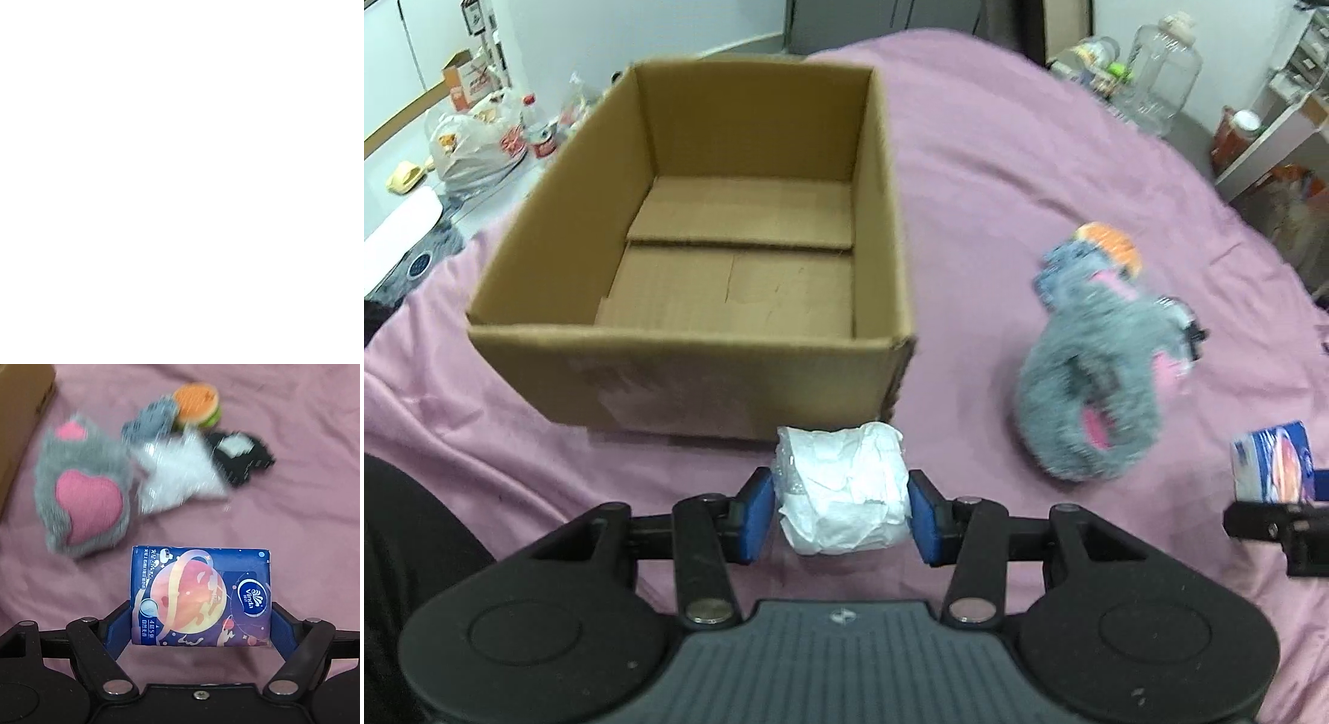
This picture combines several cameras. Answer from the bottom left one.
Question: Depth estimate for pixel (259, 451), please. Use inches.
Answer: 9.4

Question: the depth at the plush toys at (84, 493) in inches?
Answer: 6.9

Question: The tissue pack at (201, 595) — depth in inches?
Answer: 4.9

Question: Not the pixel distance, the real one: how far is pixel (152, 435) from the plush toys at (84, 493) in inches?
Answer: 4.2

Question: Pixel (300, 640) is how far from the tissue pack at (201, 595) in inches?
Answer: 1.9

